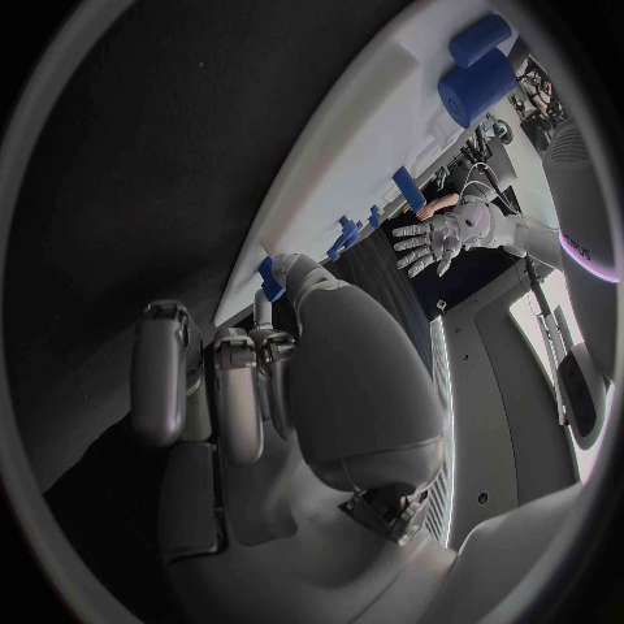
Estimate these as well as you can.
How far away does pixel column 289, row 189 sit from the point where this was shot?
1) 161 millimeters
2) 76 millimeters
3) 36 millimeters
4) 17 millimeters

2

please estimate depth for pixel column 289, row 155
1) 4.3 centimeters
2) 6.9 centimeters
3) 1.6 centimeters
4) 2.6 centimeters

2

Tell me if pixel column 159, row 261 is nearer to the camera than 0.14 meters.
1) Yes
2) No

1

